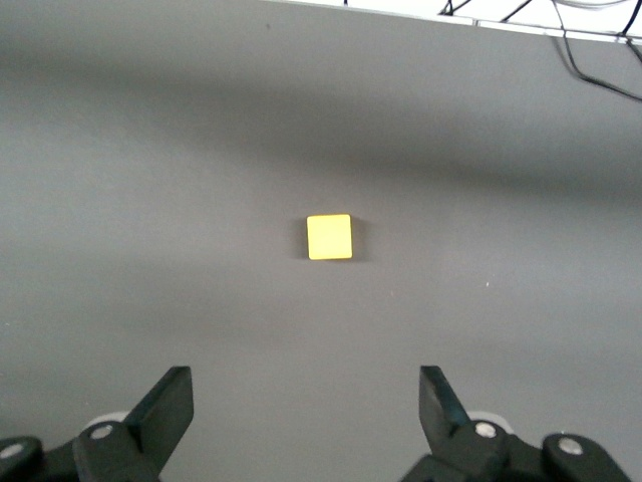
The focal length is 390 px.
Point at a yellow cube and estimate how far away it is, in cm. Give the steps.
Location: (328, 230)
Endpoints: (328, 215), (330, 258)
Apparent size = √((330 - 328)² + (258 - 215)²) = 43 px
Physical size ≈ 5.0 cm
Distance from the camera = focal length · physical size / apparent size = 390 · 5.0 / 43 = 45.3 cm
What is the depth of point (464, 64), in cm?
47.3
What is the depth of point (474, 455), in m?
0.09
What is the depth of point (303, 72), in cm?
47.7
